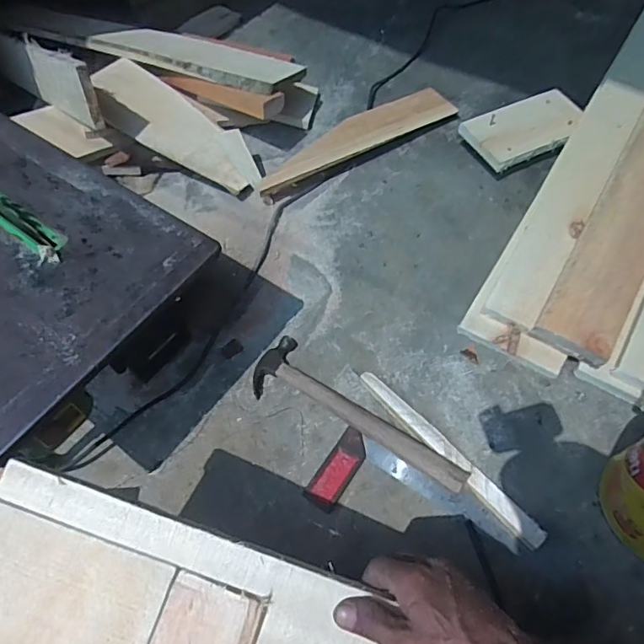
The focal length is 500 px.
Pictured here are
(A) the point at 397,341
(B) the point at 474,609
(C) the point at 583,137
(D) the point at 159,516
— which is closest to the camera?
(B) the point at 474,609

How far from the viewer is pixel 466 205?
87.3 cm

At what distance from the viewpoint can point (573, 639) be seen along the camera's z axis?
547mm

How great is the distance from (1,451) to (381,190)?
0.700 metres

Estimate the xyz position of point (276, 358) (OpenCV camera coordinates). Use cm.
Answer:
(-6.7, 5.4, 72.9)

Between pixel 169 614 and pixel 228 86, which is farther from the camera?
pixel 228 86

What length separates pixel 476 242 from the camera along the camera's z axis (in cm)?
82.8

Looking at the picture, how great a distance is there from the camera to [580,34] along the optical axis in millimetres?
1075

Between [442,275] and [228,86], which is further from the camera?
[228,86]

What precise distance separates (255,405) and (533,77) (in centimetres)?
86.3

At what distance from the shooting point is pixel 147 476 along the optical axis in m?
0.659

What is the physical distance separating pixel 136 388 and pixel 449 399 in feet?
1.478

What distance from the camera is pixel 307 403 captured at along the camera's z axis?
707 mm

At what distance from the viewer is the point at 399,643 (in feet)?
1.155

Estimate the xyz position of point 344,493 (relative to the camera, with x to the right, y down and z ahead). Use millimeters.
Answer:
(29, 219, 637)

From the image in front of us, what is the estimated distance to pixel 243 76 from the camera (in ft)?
2.880

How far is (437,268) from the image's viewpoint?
0.807 meters

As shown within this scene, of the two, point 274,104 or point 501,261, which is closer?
point 501,261

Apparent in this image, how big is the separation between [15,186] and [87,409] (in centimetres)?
29.8

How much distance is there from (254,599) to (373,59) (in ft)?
3.522

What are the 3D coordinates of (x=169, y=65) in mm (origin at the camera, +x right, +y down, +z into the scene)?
(-281, -472, 916)

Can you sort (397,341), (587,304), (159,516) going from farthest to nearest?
(397,341), (587,304), (159,516)

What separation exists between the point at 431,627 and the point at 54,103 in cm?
100.6
